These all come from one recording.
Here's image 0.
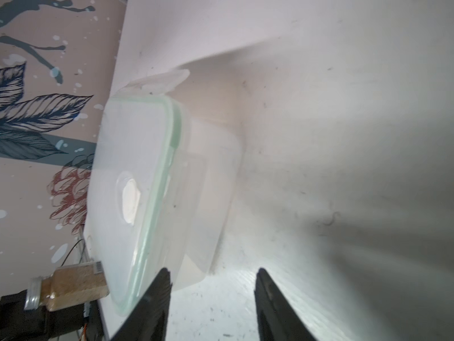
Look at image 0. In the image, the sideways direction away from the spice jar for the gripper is right.
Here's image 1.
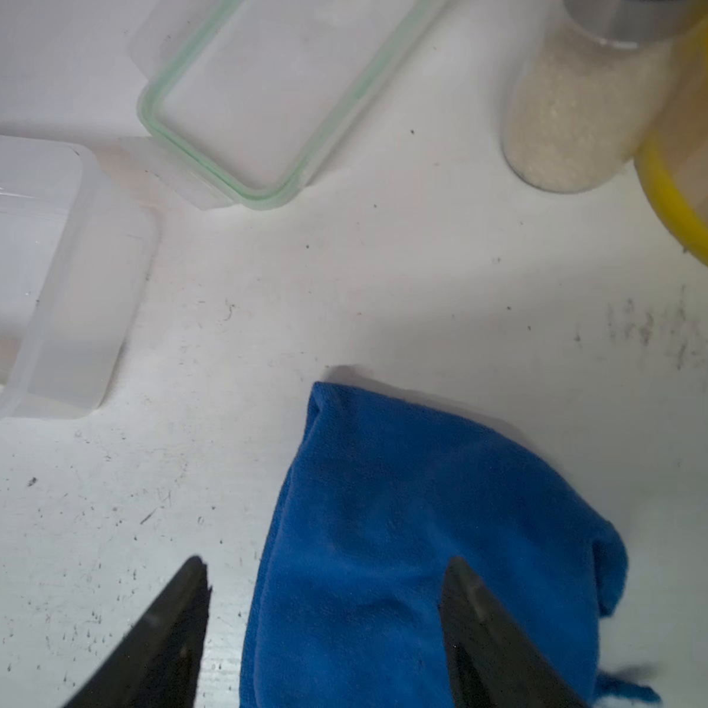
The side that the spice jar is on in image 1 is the right.
